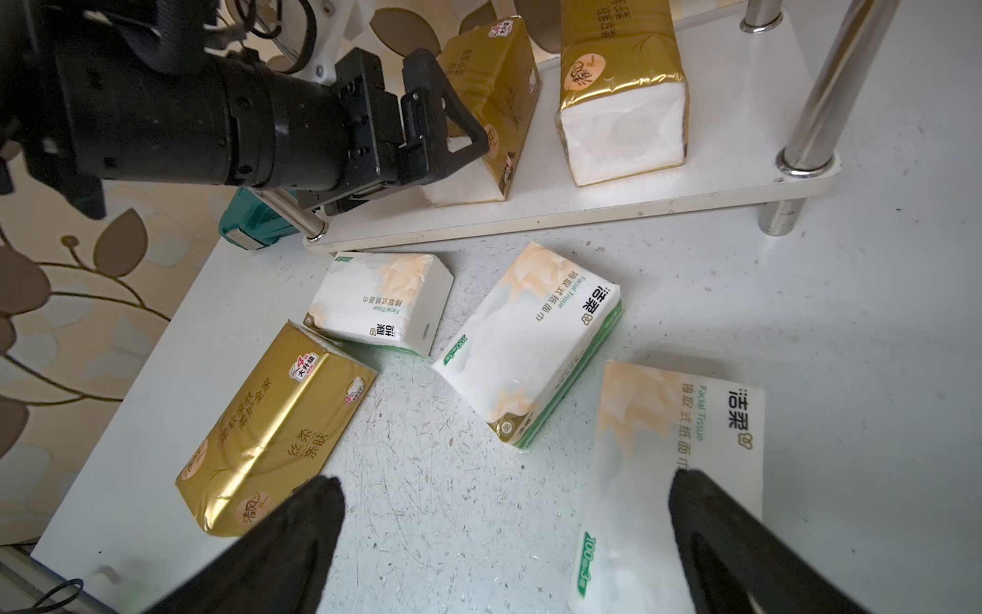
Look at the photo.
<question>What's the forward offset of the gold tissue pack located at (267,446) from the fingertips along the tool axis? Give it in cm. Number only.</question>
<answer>14.3</answer>
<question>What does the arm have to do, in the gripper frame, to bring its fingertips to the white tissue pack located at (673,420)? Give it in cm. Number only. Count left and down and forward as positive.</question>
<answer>[-10.3, 6.4, 9.3]</answer>
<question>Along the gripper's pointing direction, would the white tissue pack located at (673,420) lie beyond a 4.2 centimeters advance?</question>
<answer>Yes.</answer>
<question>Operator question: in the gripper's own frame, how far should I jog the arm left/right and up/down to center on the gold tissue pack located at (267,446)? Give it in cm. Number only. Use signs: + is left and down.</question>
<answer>[19.7, 14.4]</answer>
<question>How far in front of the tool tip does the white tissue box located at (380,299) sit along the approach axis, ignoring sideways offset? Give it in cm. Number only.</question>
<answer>24.0</answer>
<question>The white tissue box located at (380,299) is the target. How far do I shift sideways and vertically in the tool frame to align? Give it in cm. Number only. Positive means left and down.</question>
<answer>[11.9, 6.2]</answer>
